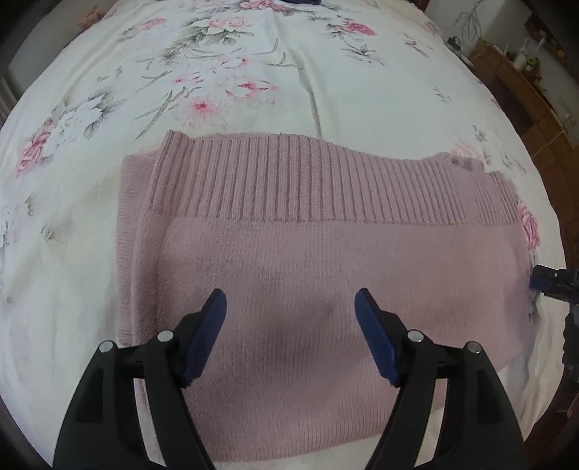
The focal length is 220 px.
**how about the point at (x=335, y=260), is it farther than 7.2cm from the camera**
Yep

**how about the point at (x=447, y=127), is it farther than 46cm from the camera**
Nope

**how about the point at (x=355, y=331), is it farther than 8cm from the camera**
Yep

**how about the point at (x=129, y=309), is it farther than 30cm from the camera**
Nope

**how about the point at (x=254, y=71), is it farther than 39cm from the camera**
Nope

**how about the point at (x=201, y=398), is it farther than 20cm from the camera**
Nope

